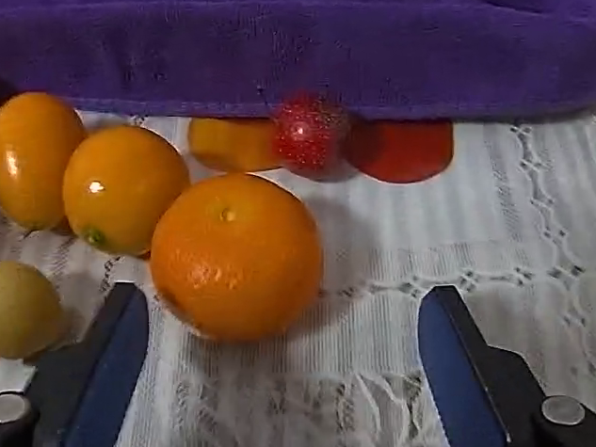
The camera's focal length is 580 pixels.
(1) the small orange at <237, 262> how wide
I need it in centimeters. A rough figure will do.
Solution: about 4 cm
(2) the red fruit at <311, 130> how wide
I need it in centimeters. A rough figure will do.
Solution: about 2 cm
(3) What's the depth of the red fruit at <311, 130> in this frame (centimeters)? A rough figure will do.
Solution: about 16 cm
